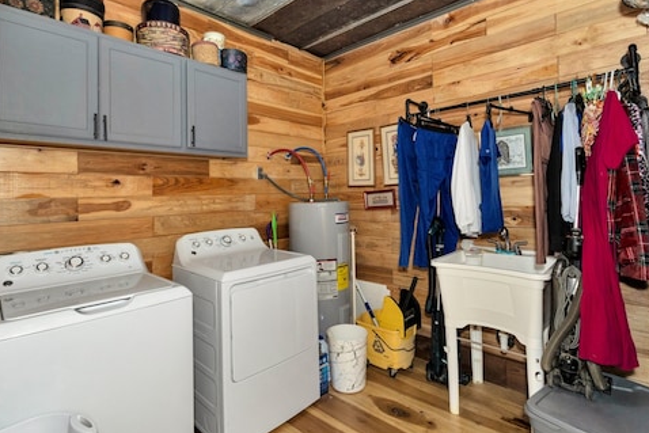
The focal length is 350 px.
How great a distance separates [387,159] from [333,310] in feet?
3.93

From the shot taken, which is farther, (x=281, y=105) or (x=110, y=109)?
(x=281, y=105)

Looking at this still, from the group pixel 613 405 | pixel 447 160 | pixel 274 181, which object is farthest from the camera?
pixel 274 181

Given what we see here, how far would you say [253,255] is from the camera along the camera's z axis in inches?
85.0

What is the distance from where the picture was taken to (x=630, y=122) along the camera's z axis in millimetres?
1535

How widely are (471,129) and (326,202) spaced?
1066 millimetres

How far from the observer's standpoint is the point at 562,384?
1.62 metres

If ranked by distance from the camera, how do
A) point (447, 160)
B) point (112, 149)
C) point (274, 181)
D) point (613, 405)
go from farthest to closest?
point (274, 181) > point (447, 160) > point (112, 149) > point (613, 405)

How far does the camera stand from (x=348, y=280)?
8.75ft

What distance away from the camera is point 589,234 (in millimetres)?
1560

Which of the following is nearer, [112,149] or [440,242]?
[112,149]

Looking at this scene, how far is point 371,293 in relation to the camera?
9.51 ft

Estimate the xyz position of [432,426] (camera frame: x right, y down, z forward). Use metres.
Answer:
(0.56, 1.09, 1.96)

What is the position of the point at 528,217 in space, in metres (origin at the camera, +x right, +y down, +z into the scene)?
(1.22, 0.00, 2.14)

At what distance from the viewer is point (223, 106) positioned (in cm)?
214

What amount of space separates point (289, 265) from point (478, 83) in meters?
1.68

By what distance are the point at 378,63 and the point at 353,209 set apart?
122cm

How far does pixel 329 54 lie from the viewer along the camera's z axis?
10.1 ft

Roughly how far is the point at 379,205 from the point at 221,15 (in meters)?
1.81

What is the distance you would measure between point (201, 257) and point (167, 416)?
0.85 meters

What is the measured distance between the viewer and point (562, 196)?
1747 millimetres

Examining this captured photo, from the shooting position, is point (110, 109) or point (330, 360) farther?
point (330, 360)

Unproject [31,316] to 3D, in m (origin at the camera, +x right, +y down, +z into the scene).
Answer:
(-0.98, 0.33, 1.21)
